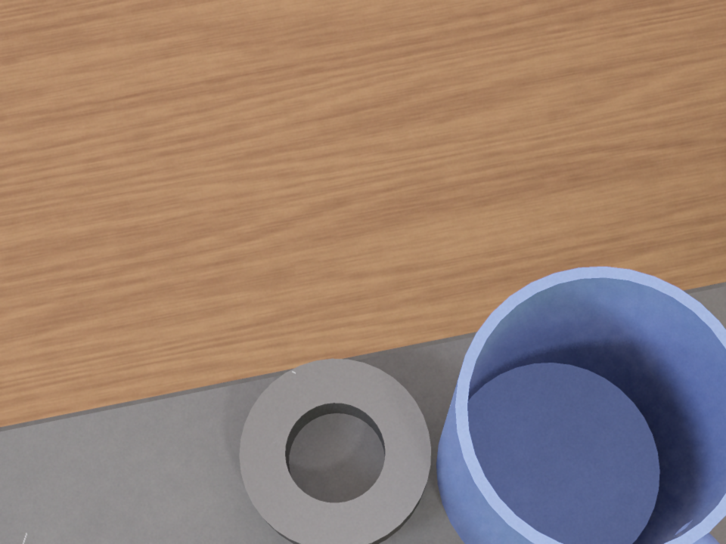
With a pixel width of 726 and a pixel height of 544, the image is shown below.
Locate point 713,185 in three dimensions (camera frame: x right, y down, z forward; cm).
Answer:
(35.1, -8.7, 128.0)

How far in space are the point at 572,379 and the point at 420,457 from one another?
0.200 ft

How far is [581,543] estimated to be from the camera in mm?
413

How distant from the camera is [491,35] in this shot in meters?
1.329

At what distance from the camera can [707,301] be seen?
0.440 metres

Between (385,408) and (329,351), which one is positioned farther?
(329,351)

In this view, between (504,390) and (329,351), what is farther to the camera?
(329,351)

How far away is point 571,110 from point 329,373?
93.8 cm

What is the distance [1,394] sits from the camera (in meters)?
1.226

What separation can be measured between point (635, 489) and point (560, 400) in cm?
3.8

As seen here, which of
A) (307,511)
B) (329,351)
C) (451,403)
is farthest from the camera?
(329,351)

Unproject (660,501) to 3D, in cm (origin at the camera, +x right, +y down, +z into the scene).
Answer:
(9.5, 7.3, 40.8)

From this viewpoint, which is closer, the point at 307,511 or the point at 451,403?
the point at 451,403

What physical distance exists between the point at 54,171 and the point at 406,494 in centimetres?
96.1

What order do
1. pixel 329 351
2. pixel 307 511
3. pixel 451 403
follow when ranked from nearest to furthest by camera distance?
pixel 451 403, pixel 307 511, pixel 329 351

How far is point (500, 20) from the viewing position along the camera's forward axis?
52.52 inches

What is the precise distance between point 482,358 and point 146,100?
1006 mm

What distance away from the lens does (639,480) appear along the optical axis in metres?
0.419

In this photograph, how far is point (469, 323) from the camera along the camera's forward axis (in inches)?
48.89

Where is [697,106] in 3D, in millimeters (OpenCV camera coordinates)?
(342, -169, 1304)

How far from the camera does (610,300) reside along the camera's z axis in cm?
35.1

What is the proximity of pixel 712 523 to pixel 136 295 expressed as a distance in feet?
3.247

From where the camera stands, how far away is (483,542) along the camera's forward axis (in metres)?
0.376
